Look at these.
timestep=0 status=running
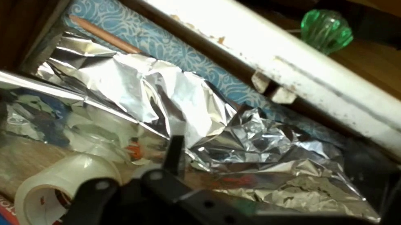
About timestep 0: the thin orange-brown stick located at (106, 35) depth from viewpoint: 0.24 m
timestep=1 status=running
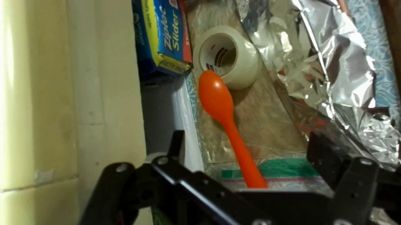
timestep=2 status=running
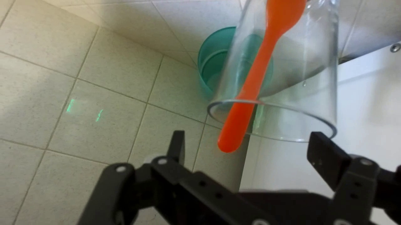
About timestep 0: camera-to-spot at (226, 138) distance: 0.21 m
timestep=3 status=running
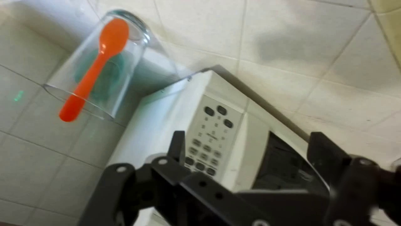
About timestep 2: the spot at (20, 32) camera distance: 0.31 m
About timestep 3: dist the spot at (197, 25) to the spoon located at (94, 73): 0.14 m
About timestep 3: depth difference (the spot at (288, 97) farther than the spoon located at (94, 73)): 0.09 m
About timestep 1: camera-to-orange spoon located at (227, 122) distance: 0.22 m
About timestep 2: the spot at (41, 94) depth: 0.31 m
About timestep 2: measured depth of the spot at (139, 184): 0.11 m
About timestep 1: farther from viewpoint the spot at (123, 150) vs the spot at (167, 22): the spot at (167, 22)
